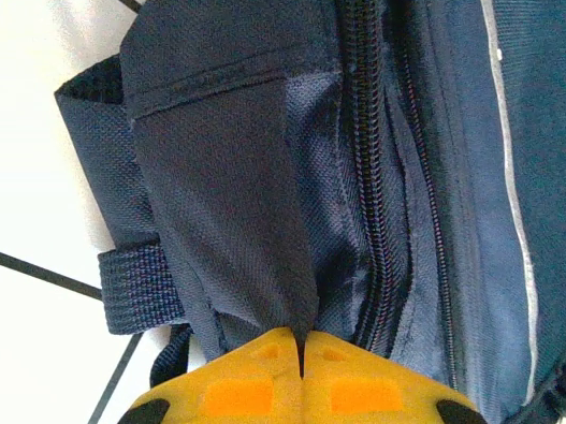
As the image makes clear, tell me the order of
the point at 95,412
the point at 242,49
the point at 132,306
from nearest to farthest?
1. the point at 242,49
2. the point at 132,306
3. the point at 95,412

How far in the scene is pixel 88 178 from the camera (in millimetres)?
139

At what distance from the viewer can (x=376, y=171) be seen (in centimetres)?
10.0

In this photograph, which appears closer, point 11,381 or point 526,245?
point 11,381

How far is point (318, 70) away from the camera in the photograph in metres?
0.086

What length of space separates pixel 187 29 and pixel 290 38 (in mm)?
27

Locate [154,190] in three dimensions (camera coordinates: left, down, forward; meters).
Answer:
(0.034, -0.006, 0.113)

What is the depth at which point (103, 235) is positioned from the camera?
157 mm

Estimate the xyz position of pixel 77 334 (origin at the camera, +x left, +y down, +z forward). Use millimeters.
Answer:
(75, 44, 156)

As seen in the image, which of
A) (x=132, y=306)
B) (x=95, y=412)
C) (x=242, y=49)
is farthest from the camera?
(x=95, y=412)

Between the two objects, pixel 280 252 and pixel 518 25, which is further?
pixel 518 25

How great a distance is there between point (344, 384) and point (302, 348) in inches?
0.51

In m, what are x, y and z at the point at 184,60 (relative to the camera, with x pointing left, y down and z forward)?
(0.023, -0.036, 0.099)

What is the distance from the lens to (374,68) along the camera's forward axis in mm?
90

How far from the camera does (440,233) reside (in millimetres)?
143

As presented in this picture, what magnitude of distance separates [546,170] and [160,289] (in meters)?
0.175

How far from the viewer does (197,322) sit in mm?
135

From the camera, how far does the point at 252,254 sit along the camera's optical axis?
98 millimetres

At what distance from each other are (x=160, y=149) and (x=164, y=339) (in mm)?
97

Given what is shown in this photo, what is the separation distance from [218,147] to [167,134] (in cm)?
1.6

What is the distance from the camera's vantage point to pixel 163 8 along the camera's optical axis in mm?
102

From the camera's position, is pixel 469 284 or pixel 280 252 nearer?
pixel 280 252

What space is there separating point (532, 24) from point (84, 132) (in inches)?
7.05
